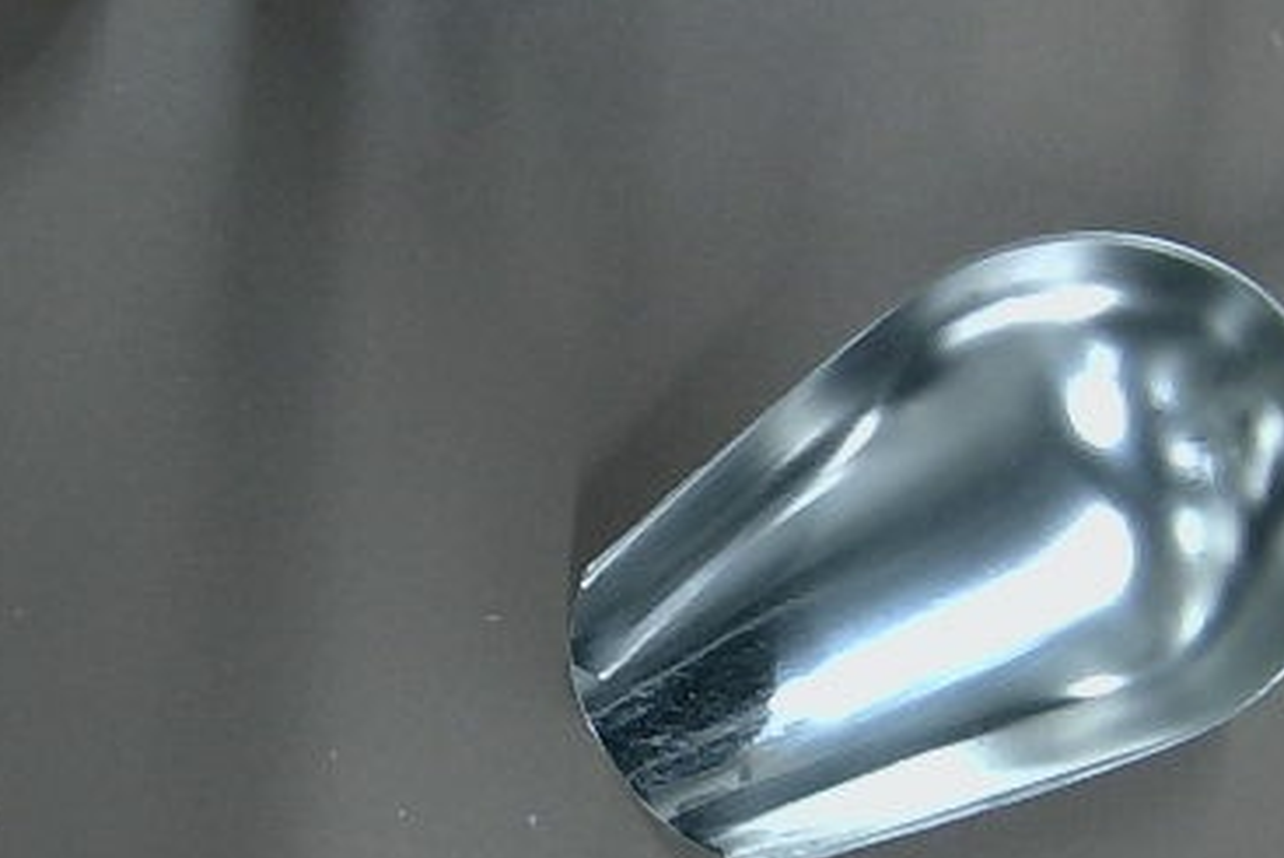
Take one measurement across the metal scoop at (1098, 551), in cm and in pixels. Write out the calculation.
Real size ≈ 9.7 cm
Edge pixels: (995, 255), (1167, 747)
Apparent size = sqrt((1167 - 995)^2 + (747 - 255)^2) = 521 px
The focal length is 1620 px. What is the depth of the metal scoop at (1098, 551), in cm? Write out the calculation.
Depth = focal length * real size / apparent size = 1620 * 9.7 / 521 = 30.2 cm
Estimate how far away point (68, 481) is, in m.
0.337
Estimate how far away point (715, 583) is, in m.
0.320
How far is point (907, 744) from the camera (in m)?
0.315
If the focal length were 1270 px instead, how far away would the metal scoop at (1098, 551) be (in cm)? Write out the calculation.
Depth = focal length * real size / apparent size = 1270 * 9.7 / 521 = 23.6 cm
